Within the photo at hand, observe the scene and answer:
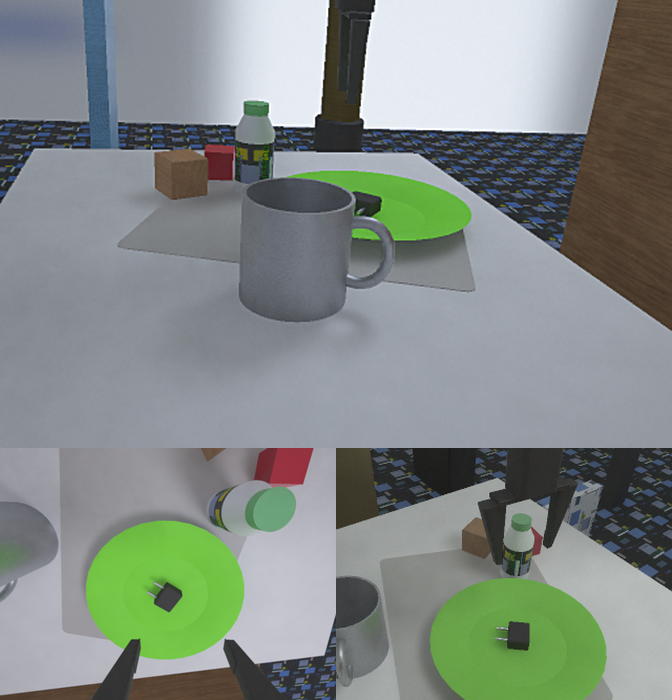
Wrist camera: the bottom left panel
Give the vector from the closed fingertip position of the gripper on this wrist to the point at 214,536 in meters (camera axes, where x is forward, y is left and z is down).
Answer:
(0.082, -0.048, -0.103)

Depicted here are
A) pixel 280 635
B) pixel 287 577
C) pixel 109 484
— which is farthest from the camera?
pixel 280 635

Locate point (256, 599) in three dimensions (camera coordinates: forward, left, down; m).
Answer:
(0.269, -0.146, 0.041)

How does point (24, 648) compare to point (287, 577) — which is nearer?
point (287, 577)

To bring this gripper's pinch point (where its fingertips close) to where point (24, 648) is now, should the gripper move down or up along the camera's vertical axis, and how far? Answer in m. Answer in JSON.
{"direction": "down", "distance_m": 0.085}

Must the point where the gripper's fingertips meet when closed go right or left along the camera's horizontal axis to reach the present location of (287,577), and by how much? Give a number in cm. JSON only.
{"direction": "right", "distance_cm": 17.7}

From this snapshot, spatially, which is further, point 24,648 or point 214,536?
point 24,648

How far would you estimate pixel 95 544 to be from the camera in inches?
9.08

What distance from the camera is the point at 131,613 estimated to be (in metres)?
0.27

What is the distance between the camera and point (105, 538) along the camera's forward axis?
227 millimetres

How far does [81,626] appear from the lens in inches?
11.15

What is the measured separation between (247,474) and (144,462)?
127mm

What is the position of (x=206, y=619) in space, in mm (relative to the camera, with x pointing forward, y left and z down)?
(272, -65, 76)

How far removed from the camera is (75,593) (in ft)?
0.85

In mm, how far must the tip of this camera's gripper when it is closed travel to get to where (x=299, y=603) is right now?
257

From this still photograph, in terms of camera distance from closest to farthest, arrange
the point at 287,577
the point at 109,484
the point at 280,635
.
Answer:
the point at 109,484, the point at 287,577, the point at 280,635

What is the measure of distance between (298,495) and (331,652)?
2.13 meters

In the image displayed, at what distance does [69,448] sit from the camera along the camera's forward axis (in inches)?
7.42

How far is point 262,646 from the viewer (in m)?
0.31

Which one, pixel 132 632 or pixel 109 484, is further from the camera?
pixel 132 632

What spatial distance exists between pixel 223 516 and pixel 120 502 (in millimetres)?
134

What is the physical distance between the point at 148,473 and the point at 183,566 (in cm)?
12.8

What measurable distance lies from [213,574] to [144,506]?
136mm

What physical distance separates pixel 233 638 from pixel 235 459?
282 mm

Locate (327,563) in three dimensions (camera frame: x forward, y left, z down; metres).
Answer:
(0.248, -0.244, -0.016)

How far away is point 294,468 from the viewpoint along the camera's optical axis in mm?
167

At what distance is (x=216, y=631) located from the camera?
0.27m
